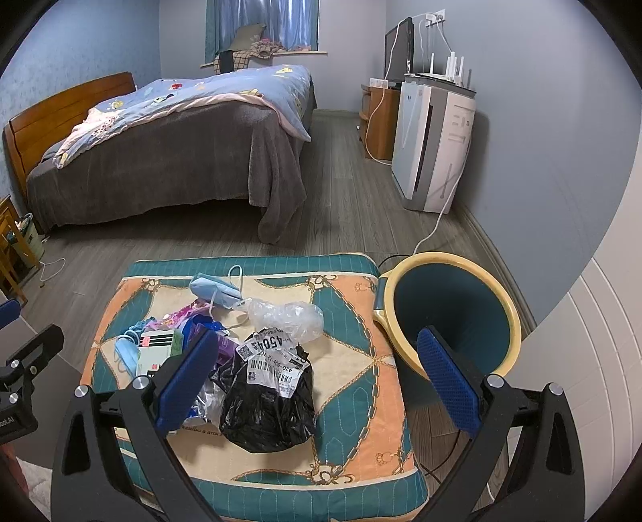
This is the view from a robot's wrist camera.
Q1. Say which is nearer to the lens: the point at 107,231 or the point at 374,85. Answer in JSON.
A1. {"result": "point at 107,231"}

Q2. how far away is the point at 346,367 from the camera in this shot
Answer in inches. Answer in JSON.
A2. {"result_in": 11.9}

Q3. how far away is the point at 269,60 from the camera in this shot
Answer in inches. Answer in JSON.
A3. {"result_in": 87.8}

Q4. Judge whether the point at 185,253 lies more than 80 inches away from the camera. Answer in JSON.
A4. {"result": false}

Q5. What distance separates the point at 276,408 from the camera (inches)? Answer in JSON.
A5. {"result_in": 8.5}

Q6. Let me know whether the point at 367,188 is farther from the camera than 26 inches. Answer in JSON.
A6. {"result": true}

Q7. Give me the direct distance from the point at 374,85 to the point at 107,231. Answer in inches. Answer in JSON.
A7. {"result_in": 69.2}

